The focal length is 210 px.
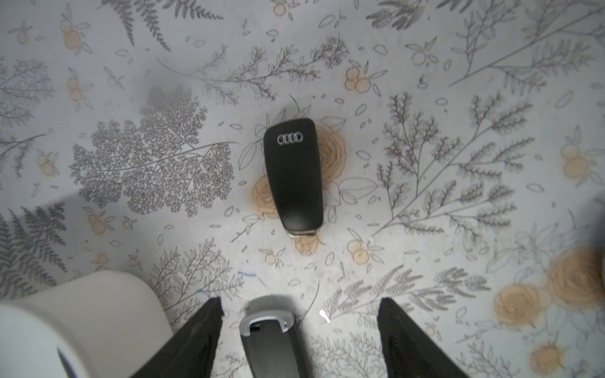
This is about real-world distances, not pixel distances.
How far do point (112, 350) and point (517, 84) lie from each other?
27.9cm

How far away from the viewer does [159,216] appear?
161mm

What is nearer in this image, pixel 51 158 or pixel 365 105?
pixel 365 105

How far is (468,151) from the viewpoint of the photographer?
13.6 cm

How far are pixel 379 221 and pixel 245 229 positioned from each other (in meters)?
0.10

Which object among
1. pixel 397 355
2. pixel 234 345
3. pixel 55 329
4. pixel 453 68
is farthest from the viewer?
pixel 234 345

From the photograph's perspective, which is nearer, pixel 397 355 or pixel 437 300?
pixel 397 355

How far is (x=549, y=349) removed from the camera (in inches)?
5.51

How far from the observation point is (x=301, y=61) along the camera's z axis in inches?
5.59

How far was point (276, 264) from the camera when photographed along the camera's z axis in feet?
0.51

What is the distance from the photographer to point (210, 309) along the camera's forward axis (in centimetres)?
8.5

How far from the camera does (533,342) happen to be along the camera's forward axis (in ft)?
0.46

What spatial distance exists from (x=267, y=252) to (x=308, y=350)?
7.4 cm

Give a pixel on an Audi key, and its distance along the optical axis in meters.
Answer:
[292, 176], 0.129 meters

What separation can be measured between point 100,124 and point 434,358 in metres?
0.23

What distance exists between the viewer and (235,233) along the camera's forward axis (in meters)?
0.16

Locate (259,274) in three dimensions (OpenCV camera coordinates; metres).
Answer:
(-0.029, 0.059, 0.157)

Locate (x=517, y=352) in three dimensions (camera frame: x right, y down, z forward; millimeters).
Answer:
(147, 103, 142)
